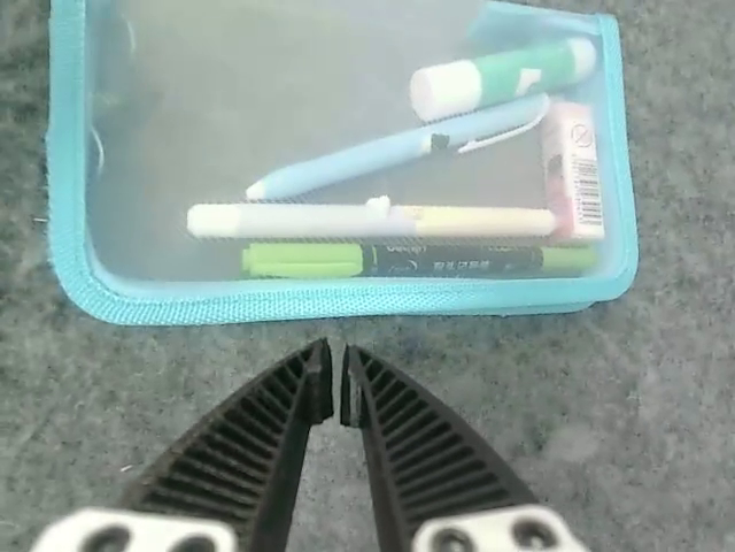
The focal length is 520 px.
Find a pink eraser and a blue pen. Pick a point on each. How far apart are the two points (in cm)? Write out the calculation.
Pink eraser: pixel (570, 167), depth ~ 22.3 cm
Blue pen: pixel (402, 148), depth ~ 20.9 cm
Offset in the image plane ~ 7.3 cm
Depth offset = 22.3 - 20.9 = 1.4 cm
Total distance = sqrt(offset in the image plane**2 + depth offset**2) = sqrt(7.3**2 + 1.4**2) = 7.4 cm
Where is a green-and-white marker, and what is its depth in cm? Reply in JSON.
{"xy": [505, 75], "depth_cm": 22.2}
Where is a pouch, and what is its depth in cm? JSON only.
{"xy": [286, 137], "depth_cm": 20.1}
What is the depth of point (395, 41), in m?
0.222
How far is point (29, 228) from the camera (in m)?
0.172
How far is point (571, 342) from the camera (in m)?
0.211
